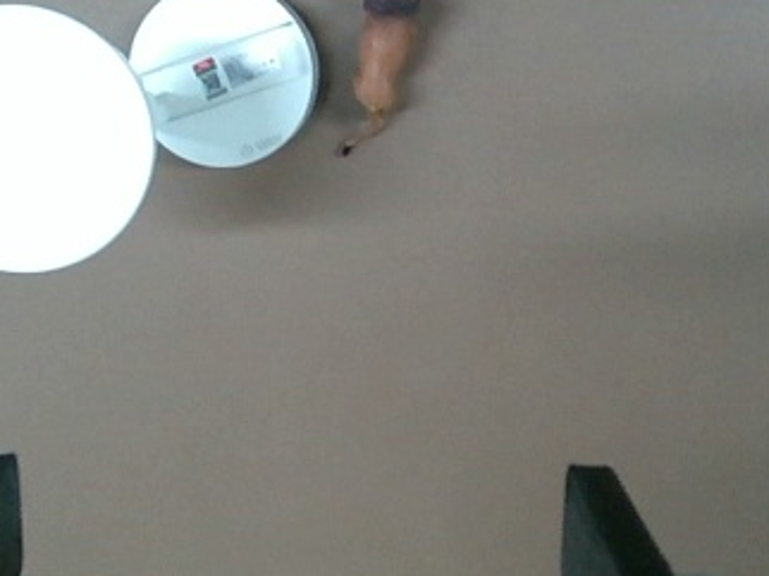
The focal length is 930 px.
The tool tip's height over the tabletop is 45.7 centimeters.
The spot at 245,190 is 0.0 centimeters above the tabletop.
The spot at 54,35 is 22.1 centimeters above the tabletop.
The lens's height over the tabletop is 60.9 centimeters.
